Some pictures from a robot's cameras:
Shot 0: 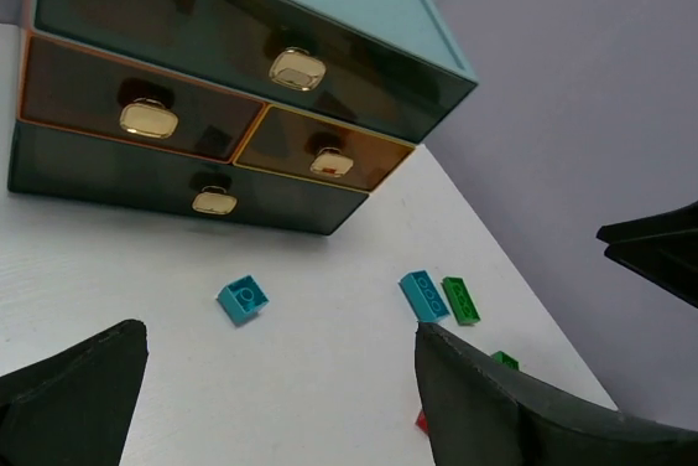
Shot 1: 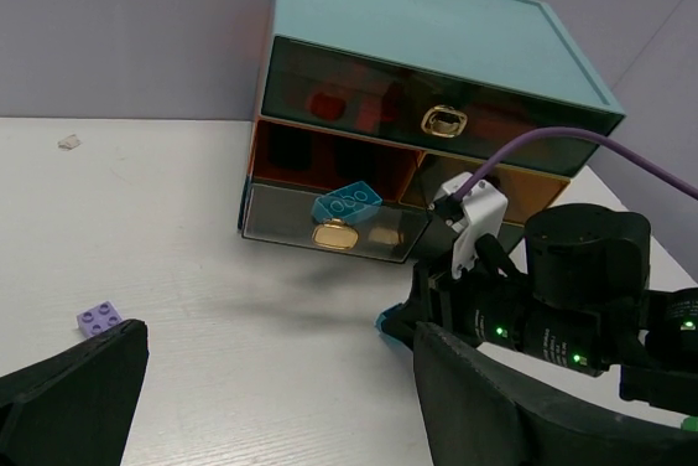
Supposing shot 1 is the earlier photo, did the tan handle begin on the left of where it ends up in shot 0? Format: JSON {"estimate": "no"}
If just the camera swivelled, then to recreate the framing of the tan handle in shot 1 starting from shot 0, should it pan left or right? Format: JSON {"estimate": "left"}
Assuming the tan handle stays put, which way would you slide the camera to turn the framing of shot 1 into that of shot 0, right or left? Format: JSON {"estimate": "right"}
